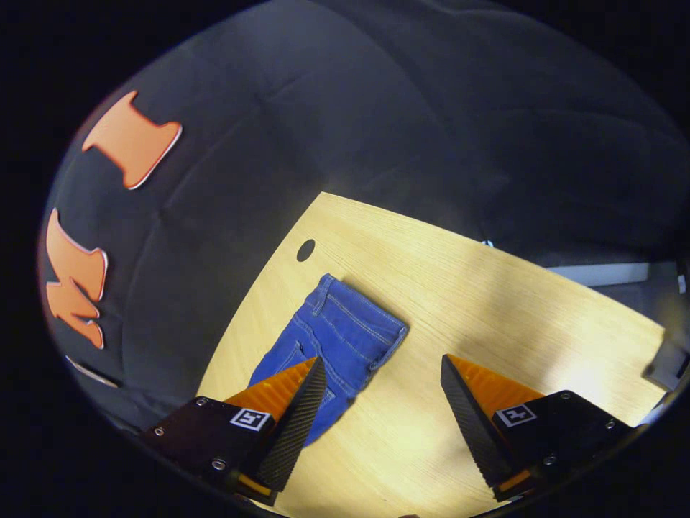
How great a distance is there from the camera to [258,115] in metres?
0.36

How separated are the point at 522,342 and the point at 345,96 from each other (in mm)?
477

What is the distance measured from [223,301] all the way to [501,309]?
1.955 feet

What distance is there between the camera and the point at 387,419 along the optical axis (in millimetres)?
185

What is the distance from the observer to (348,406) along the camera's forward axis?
0.21 m

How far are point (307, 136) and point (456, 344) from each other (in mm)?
492

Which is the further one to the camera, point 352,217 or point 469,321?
point 352,217

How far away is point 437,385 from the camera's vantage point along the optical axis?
17.5 cm

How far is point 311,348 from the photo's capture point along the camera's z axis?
0.884 ft

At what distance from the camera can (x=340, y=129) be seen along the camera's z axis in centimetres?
39.2

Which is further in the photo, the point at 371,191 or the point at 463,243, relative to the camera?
the point at 371,191

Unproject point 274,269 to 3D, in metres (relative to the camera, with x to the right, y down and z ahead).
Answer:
(-0.166, 0.027, 0.518)

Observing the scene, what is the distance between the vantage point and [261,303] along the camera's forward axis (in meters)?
0.49

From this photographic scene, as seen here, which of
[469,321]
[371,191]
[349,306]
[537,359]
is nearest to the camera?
[537,359]

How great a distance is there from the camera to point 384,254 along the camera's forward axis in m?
0.31

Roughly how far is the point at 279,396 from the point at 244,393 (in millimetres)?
19

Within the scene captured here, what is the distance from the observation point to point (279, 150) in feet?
1.41

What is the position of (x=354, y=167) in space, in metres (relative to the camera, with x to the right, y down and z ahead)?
(0.016, -0.235, 0.483)

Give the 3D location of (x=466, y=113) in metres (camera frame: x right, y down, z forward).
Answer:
(0.189, -0.279, 0.268)

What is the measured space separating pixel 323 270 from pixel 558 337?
34.4 centimetres

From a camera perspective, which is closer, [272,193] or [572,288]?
[572,288]

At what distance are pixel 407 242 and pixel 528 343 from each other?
202 millimetres

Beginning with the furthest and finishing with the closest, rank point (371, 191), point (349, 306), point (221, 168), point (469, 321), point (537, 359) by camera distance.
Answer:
point (371, 191), point (221, 168), point (349, 306), point (469, 321), point (537, 359)
